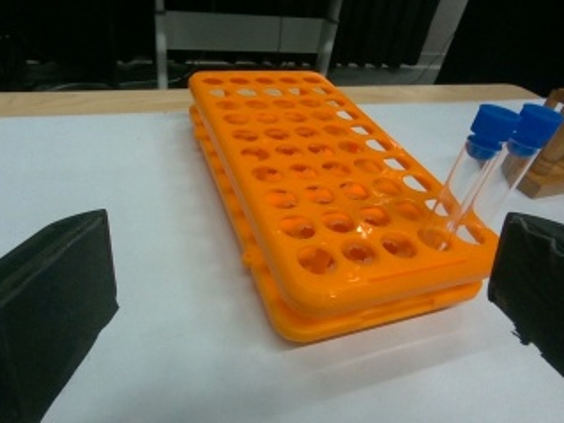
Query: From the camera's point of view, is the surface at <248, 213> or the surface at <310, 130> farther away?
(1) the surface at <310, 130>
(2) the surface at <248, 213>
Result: 1
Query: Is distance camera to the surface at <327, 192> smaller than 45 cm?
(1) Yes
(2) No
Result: 1
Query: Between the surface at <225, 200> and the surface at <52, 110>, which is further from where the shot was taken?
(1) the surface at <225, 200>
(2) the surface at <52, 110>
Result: 2
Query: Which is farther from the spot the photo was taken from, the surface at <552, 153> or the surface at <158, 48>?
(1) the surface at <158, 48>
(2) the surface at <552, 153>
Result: 1
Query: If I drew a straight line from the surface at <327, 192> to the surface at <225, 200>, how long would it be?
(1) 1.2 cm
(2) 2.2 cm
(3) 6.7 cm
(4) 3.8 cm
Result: 3
